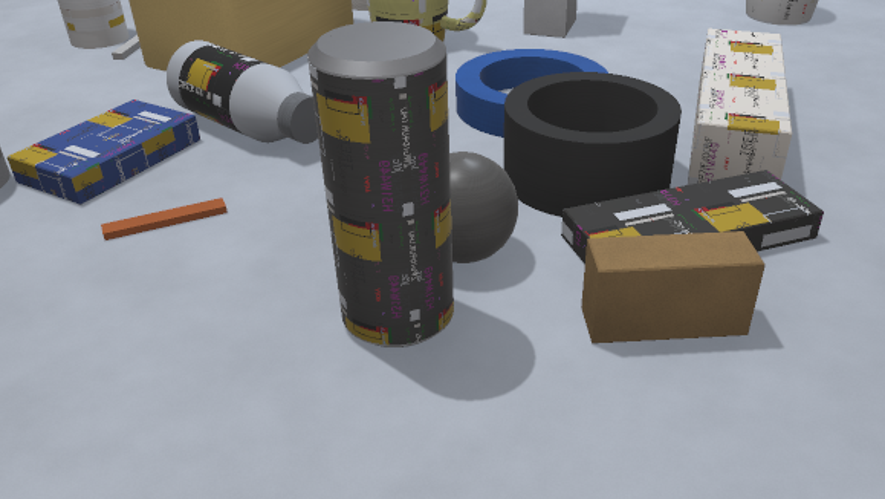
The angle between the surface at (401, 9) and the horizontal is 84°.
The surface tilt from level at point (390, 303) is 90°.
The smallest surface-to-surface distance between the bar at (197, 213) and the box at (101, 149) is 37 mm.
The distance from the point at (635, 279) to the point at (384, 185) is 116 mm.
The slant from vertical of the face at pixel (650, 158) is 0°.
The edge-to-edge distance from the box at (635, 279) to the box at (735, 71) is 112 mm.
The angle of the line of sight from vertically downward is 57°.
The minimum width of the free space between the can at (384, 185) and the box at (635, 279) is 62 mm.
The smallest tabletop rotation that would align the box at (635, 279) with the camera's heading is 89°.
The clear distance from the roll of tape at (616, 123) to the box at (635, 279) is 80 mm.
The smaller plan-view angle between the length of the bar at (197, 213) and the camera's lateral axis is 24°.
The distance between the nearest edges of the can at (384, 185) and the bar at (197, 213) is 118 mm.
